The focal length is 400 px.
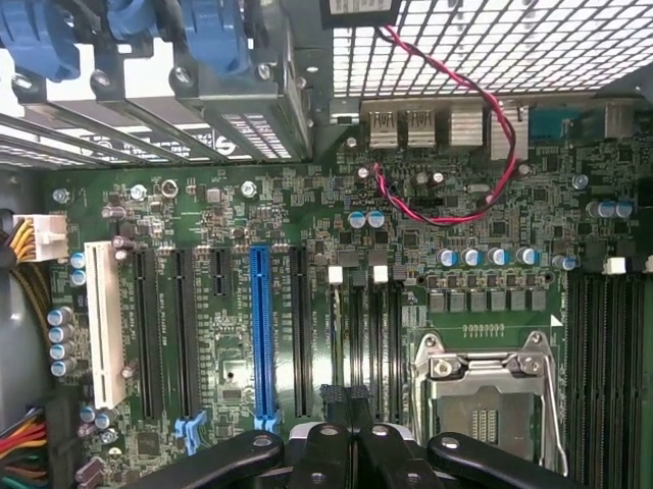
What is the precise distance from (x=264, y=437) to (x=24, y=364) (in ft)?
0.591

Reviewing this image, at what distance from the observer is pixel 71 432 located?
209 mm

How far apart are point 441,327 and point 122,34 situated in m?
0.186

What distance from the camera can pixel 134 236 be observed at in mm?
213

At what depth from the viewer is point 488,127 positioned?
17.9 cm

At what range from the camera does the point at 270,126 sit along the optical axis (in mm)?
131

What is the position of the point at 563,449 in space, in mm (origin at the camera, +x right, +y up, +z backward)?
(128, -108, -213)

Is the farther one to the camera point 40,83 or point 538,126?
point 538,126

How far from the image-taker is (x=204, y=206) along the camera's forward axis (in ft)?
0.694

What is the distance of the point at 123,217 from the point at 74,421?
0.112 m

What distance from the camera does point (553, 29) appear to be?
111mm

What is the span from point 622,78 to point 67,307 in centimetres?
28.0

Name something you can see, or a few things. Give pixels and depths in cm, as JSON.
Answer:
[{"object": "open CPU socket", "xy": [485, 398], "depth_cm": 21.2}]

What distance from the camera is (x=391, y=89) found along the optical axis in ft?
0.526

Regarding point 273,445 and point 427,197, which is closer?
point 273,445

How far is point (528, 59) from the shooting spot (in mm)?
132

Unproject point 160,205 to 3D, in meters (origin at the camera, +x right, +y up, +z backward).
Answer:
(-0.087, 0.023, -0.212)

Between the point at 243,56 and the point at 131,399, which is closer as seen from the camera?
the point at 243,56
